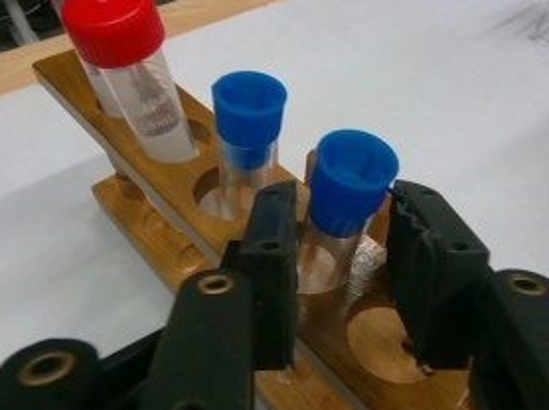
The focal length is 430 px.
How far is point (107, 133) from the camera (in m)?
0.14
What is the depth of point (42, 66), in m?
0.16
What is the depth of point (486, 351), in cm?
7.1
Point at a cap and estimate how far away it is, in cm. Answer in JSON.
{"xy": [107, 14], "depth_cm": 9.4}
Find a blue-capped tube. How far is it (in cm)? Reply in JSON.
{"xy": [354, 172], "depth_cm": 8.5}
